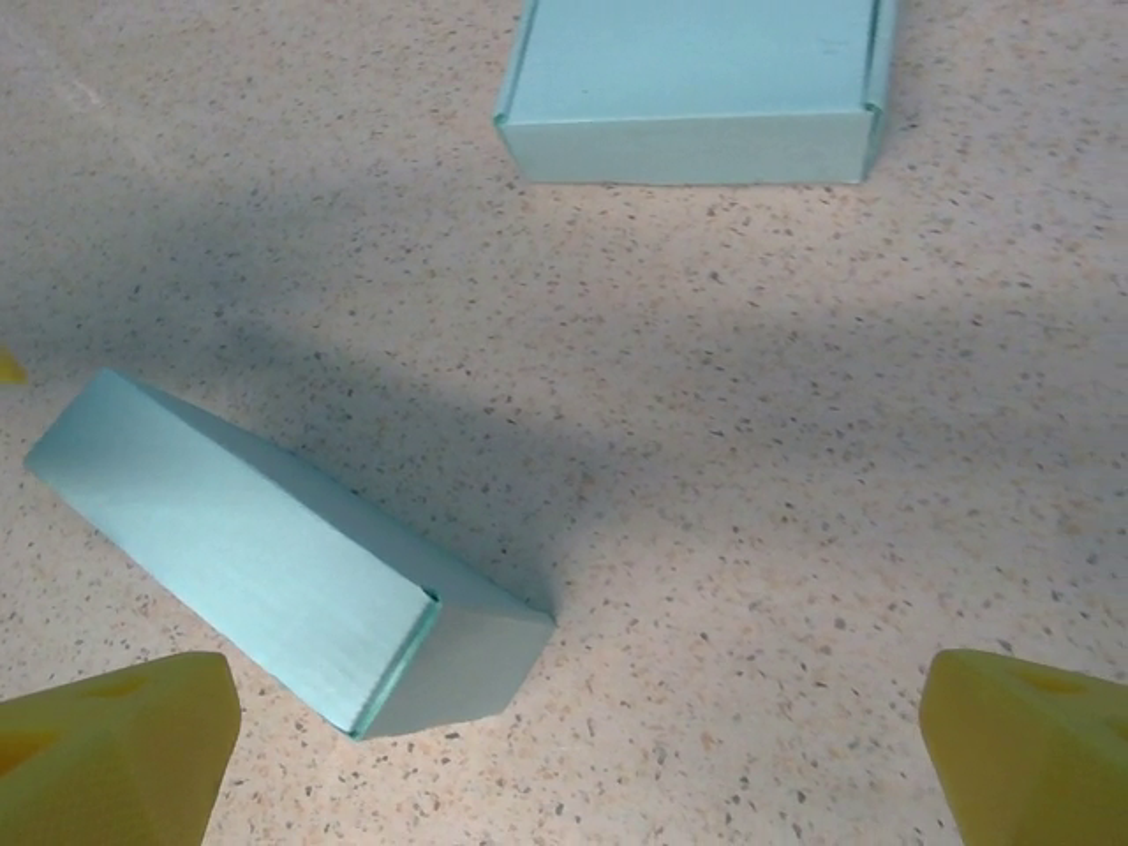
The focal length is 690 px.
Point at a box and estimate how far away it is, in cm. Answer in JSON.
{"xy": [267, 549], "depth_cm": 18.8}
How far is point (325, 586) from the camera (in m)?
0.18
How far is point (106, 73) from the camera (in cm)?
45.1
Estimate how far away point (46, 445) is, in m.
0.22
